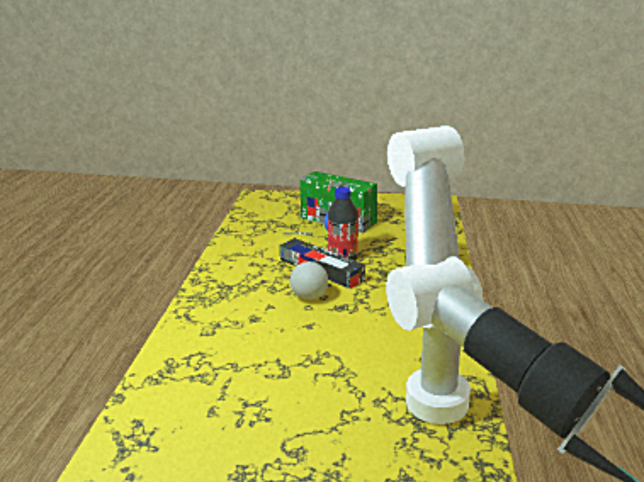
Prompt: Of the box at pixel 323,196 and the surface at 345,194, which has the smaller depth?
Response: The surface at 345,194 is closest.

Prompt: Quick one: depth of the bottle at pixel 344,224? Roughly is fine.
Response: The depth is 120cm.

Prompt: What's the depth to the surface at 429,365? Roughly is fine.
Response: 81cm.

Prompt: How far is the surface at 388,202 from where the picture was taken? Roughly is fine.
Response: It's about 152cm away.

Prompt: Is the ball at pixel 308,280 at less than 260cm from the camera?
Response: Yes.

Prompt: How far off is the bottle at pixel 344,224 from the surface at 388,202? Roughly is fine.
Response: Straight line: 34cm.

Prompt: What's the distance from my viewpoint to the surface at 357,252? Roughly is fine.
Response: 125cm.

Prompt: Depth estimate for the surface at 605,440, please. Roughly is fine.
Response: It's 191cm away.

